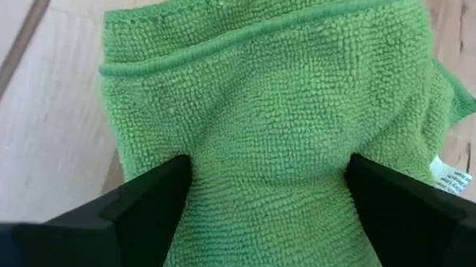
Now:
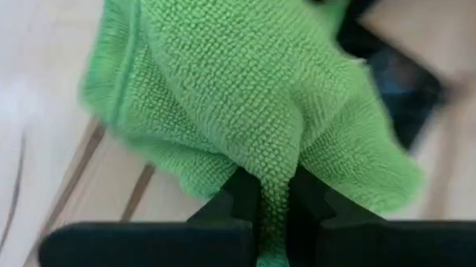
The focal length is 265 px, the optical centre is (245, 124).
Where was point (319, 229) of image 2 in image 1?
on the gripper
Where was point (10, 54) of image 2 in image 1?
out of view
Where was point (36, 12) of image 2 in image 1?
out of view
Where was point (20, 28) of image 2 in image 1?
out of view
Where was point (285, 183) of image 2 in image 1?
on the gripper
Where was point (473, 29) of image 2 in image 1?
out of view
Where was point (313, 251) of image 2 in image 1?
on the gripper
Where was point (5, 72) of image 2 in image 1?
out of view
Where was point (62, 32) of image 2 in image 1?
out of view
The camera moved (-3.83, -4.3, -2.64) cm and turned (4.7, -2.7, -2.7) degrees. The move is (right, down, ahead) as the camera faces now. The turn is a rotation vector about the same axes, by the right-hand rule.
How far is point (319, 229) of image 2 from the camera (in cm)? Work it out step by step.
In image 1: it moves with the camera, so can't triangulate
Depth by eye ≈ 5.5 cm
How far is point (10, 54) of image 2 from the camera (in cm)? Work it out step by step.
In image 1: out of view, so can't triangulate
Depth by eye ≈ 13.8 cm
